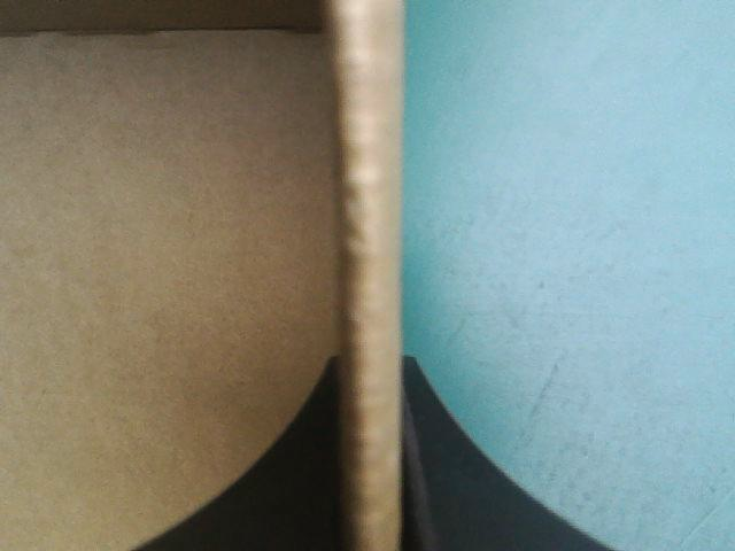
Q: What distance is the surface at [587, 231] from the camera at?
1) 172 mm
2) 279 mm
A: 2) 279 mm
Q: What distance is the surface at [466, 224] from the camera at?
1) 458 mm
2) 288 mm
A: 2) 288 mm
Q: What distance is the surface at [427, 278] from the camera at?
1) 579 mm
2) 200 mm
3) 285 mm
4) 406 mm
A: 3) 285 mm
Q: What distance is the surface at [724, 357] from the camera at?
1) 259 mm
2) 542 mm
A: 1) 259 mm
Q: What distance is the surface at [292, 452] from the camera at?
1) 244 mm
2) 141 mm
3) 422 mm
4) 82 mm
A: 4) 82 mm
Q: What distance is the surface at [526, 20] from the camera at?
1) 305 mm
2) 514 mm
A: 1) 305 mm
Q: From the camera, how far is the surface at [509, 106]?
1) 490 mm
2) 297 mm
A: 2) 297 mm
